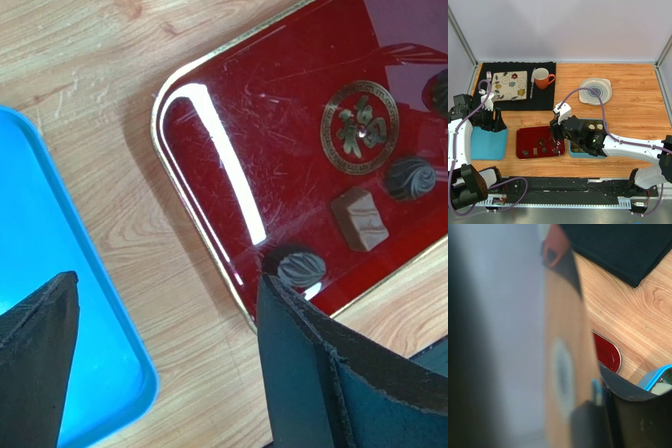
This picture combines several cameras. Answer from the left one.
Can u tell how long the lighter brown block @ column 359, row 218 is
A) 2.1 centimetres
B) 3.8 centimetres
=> B)
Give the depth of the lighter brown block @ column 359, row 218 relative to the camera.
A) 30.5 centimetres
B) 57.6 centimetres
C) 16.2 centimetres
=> A)
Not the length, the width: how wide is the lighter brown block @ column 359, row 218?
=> 2.4 centimetres
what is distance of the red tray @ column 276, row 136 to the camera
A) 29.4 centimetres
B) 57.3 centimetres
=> A)
